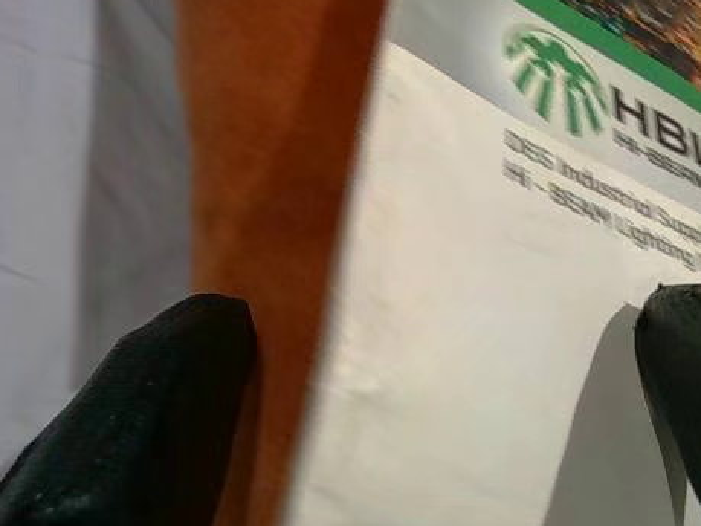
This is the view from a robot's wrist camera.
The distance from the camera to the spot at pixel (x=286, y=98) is 4 inches.
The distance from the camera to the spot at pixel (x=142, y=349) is 3 inches.
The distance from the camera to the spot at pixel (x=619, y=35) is 5 inches.
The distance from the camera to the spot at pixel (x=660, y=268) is 4 inches.
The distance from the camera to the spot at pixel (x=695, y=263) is 4 inches.
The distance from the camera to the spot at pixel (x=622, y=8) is 6 inches.
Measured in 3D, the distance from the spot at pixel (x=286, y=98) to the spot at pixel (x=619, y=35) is 3 inches.
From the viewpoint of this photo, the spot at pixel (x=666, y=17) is 6 inches away.
